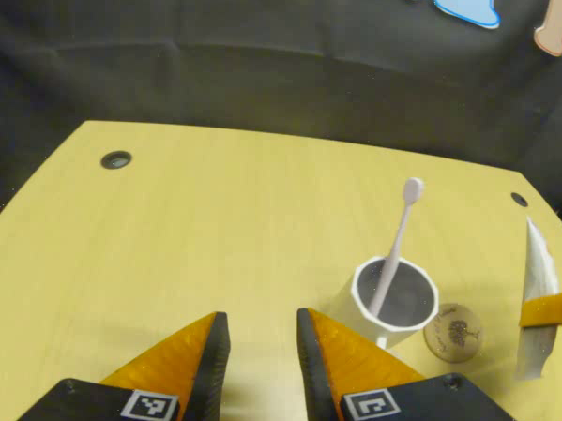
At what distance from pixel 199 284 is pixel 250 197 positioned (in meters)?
0.19

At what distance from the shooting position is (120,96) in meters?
0.61

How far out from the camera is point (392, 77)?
56.5 centimetres

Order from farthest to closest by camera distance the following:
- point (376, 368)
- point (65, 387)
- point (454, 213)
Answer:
point (454, 213) → point (376, 368) → point (65, 387)

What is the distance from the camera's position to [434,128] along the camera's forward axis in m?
0.65

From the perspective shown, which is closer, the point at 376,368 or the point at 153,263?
the point at 376,368

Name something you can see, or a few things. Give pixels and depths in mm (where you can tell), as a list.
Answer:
- white toothbrush (401,236)
- round wooden coaster (452,332): 306 mm
- white cup (395,302): 276 mm
- wooden desktop (180,241): 376 mm

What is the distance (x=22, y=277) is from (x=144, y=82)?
1.808 feet

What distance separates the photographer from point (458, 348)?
0.942ft

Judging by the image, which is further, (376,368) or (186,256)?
(186,256)

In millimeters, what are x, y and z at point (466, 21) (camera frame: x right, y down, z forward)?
(427, -455, 435)

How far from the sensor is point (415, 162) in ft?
2.14

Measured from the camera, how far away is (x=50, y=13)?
419 mm

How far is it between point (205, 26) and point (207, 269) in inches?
21.45

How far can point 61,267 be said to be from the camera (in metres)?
0.30

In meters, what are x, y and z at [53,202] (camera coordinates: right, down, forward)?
(-0.363, -0.008, 0.382)

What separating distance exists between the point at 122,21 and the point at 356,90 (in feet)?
1.86

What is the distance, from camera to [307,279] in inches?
14.14
